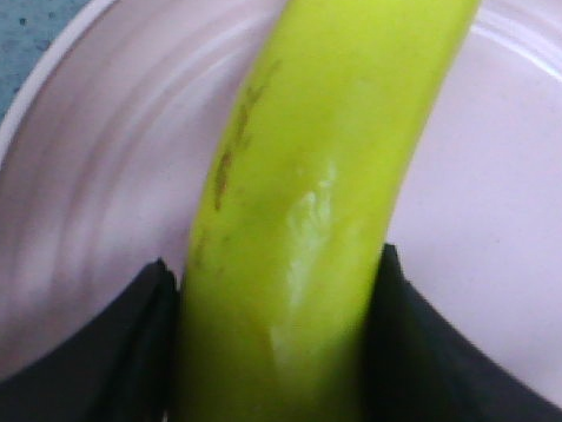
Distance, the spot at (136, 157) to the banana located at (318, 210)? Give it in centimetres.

5.8 cm

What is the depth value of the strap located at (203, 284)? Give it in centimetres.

not in view

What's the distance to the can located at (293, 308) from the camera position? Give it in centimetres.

not in the image

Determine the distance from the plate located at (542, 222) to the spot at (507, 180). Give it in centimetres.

1.4 cm

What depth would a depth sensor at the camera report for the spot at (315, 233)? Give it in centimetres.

10.6 cm

